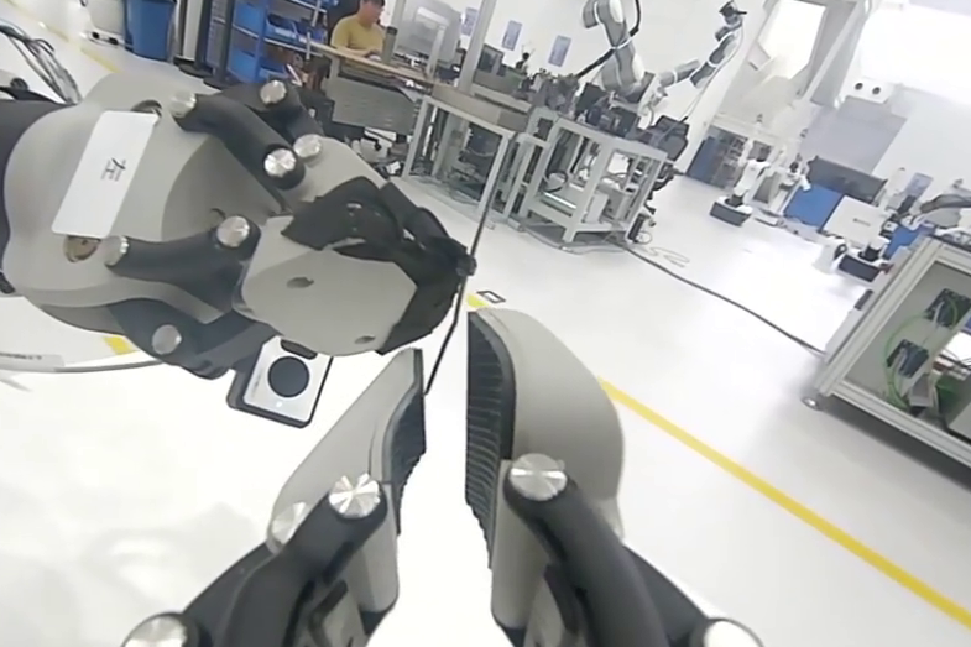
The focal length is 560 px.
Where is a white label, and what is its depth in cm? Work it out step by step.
Location: (116, 146)
Endpoints: (78, 236), (130, 112)
Size in pixels = sqrt((130 - 78)^2 + (236 - 112)^2) = 134 px
Real size ≈ 3.9 cm
Distance = focal length * real size / size in pixels = 560 * 3.9 / 134 = 16.3 cm
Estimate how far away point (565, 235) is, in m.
3.887
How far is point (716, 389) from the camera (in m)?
2.627
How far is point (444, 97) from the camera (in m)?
3.999
